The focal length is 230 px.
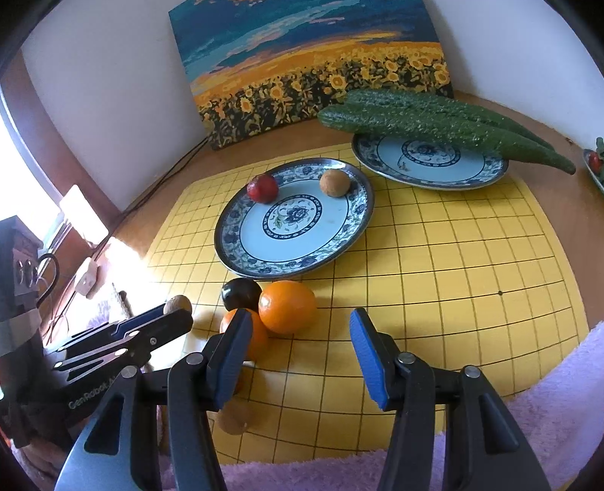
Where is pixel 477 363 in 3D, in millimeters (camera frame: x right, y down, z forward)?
(101, 66, 92)

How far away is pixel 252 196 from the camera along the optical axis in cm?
22.3

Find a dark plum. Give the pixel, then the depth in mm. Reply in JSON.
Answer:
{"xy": [240, 293], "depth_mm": 147}

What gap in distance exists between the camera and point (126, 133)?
375 mm

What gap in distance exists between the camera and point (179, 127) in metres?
0.441

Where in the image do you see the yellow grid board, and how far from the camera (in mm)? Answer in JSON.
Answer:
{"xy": [453, 264], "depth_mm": 136}

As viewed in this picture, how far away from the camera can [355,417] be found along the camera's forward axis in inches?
3.91

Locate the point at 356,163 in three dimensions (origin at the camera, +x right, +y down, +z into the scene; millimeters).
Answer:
(59, -90, 240)

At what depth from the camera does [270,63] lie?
323mm

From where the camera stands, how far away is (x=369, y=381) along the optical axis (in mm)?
76

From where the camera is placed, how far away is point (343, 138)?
291 millimetres

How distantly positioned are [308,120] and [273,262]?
31.1 centimetres

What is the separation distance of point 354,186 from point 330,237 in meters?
0.058

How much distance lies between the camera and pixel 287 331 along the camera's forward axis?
13.0cm

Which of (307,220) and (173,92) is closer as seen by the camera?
(307,220)

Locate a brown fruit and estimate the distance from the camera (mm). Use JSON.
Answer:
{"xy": [178, 303], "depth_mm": 156}

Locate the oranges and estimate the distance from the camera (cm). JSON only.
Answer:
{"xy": [287, 307], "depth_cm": 12.6}

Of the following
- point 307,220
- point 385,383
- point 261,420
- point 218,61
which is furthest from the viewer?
point 218,61

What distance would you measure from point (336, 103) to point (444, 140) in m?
0.245

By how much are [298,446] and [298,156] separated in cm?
29.9

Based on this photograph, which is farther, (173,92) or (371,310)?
(173,92)
